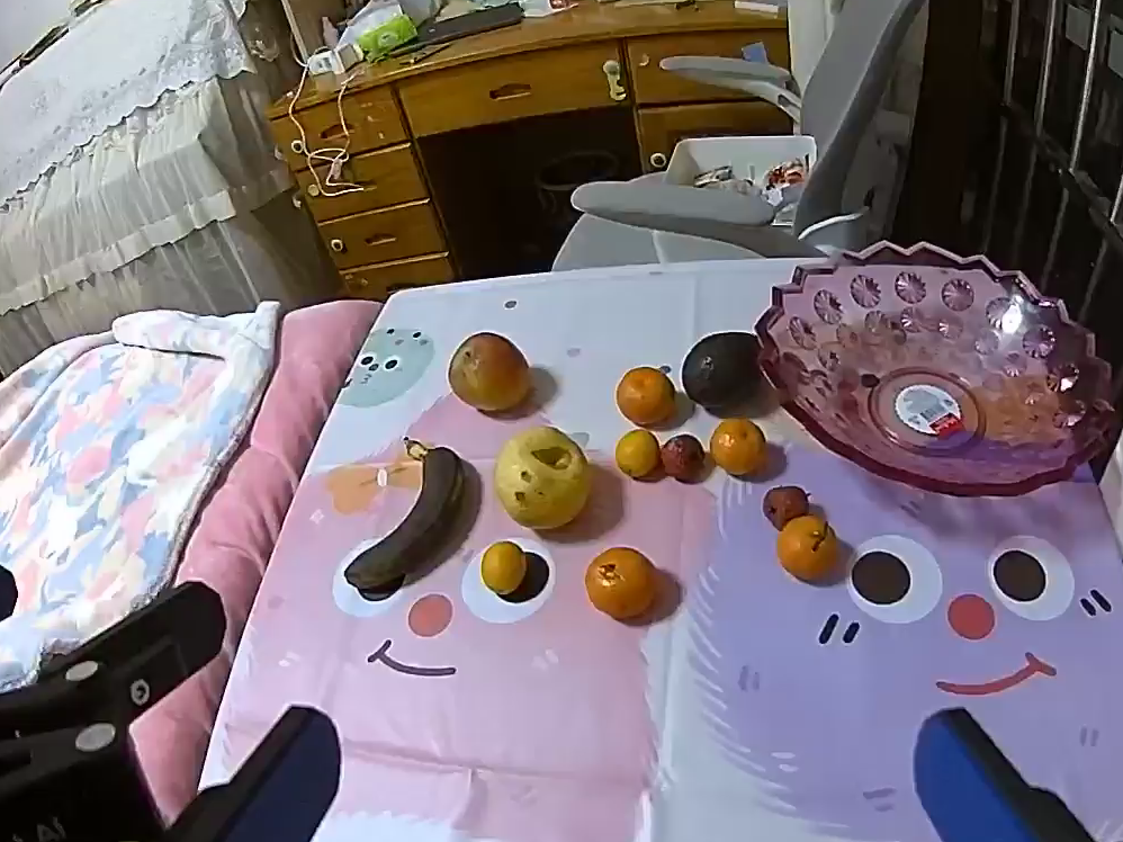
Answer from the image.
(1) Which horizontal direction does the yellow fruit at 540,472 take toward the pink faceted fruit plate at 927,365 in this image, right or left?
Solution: right
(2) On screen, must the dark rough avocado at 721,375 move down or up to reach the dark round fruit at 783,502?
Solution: down
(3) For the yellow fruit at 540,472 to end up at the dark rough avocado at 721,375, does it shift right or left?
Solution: right
